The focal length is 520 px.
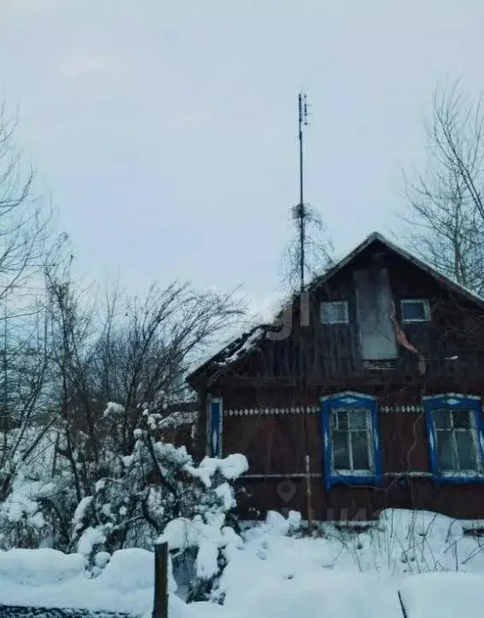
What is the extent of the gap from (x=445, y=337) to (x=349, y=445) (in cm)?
293

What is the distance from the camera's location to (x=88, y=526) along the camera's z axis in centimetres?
759

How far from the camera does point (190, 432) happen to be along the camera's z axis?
11.3 meters

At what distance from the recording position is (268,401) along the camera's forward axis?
34.6 ft

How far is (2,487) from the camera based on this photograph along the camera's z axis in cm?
971

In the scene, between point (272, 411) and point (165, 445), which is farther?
point (272, 411)

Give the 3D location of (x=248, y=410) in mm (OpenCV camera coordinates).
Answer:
(130, 2058, 10539)

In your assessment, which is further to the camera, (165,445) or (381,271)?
(381,271)

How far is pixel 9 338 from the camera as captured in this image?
10.6m

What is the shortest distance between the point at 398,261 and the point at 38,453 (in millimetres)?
9157

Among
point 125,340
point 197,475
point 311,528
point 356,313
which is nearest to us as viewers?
point 197,475

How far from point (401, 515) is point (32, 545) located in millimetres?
6378

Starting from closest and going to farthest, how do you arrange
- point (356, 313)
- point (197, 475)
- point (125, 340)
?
point (197, 475) < point (356, 313) < point (125, 340)

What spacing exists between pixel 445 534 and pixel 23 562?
704 centimetres

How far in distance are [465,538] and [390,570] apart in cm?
341

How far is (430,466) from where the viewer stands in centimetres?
1003

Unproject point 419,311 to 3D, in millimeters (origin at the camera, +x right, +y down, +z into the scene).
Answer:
(3789, 55, 11125)

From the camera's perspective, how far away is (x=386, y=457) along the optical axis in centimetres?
1016

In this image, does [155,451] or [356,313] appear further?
[356,313]

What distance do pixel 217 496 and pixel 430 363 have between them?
213 inches

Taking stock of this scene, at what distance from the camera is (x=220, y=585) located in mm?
6035

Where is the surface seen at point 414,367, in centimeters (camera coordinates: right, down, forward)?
(343, 118, 1038)

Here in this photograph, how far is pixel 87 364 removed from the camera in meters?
11.7
